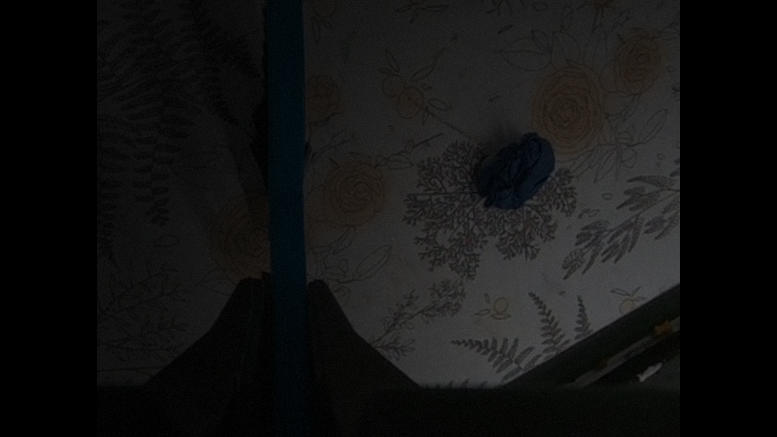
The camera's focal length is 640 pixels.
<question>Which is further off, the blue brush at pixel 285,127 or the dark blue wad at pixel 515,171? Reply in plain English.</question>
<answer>Of the pair the blue brush at pixel 285,127 and the dark blue wad at pixel 515,171, the one farther out is the dark blue wad.</answer>
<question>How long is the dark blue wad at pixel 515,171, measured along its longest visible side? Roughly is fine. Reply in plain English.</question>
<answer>Judging from the image, the dark blue wad at pixel 515,171 is about 0.03 m long.</answer>
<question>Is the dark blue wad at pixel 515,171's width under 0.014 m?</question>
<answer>No.</answer>
